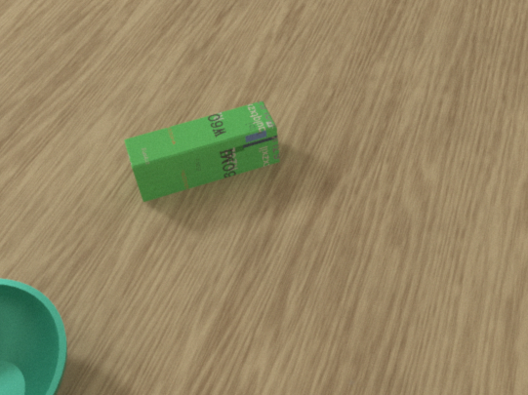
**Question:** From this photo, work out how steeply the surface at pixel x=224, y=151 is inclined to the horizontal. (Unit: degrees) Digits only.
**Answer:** 90

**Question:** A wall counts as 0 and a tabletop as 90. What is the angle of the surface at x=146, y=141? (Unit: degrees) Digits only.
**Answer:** 90

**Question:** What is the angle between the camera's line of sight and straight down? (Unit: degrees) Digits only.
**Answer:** 43

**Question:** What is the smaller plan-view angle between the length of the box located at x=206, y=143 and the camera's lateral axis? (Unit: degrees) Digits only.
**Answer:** 18

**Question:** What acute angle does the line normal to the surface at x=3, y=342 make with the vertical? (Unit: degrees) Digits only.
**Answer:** 36

